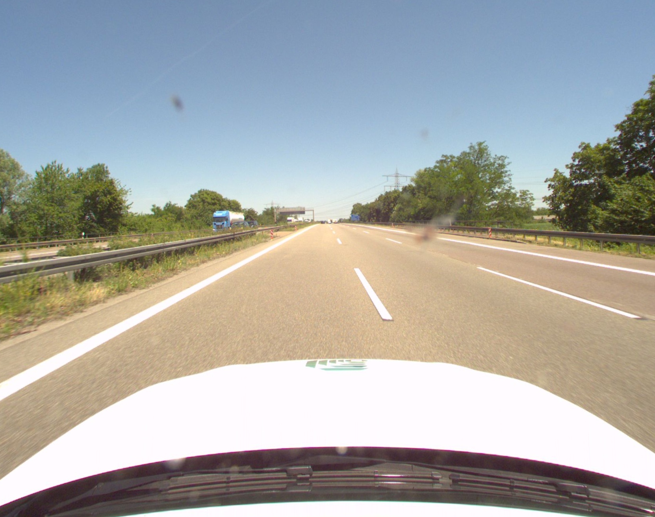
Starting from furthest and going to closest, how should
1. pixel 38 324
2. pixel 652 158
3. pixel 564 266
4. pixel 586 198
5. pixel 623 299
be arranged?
1. pixel 586 198
2. pixel 652 158
3. pixel 564 266
4. pixel 623 299
5. pixel 38 324

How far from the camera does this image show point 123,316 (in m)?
6.45

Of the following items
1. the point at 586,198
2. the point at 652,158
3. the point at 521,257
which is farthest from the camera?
the point at 586,198

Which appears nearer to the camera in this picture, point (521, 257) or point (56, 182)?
point (521, 257)

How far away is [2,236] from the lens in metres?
40.9

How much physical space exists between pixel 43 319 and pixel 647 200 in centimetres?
2463

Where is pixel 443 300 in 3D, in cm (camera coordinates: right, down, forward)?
(214, 74, 712)

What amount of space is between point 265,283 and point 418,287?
3.55m

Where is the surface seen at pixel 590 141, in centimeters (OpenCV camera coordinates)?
(2146, -945, 2996)

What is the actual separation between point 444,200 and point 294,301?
59545 millimetres

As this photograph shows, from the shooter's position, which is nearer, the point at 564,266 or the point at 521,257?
the point at 564,266

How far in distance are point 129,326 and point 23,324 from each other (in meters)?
1.72

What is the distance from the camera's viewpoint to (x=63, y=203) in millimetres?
46260

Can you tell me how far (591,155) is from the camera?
28.9 m

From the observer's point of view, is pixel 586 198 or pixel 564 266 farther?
pixel 586 198

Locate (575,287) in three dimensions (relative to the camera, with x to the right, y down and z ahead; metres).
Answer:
(5.24, 0.58, 8.13)

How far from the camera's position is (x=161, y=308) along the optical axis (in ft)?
22.8

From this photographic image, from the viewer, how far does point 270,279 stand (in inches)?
388

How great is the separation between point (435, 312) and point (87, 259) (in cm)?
772

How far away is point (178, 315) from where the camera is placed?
641cm

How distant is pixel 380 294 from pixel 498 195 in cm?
5684

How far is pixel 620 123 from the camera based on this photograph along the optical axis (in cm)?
2488

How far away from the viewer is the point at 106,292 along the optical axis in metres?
8.10
